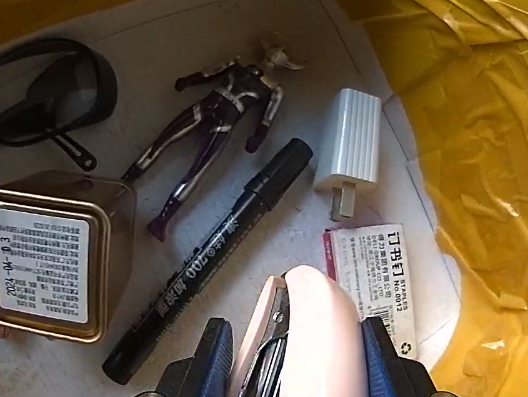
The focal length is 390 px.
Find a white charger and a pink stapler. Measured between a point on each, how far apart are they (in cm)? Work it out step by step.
White charger: pixel (350, 142), depth ≈ 16.1 cm
Pink stapler: pixel (297, 380), depth ≈ 9.4 cm
Offset in the image plane ≈ 7.9 cm
Depth offset = 16.1 - 9.4 = 6.7 cm
Total distance = sqrt(offset in the image plane^2 + depth offset^2) = sqrt(7.9^2 + 6.7^2) = 10.4 cm
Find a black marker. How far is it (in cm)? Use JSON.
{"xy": [277, 176], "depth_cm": 16.9}
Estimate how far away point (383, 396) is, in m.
0.09
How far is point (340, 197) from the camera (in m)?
0.17
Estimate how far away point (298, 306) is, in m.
0.11
